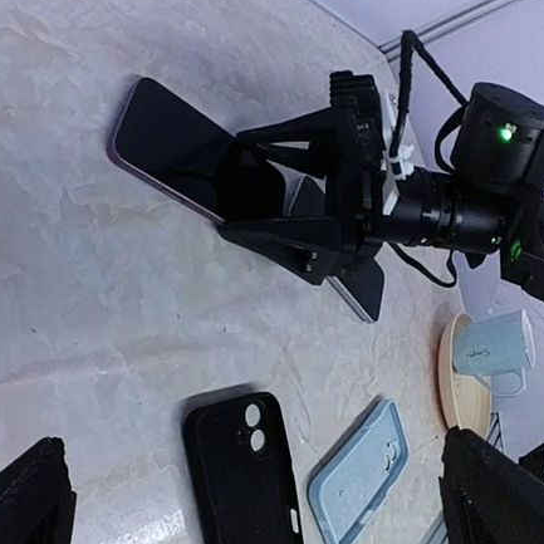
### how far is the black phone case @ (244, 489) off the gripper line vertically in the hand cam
down 6.2 inches

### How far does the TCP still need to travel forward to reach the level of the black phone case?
3.7 inches

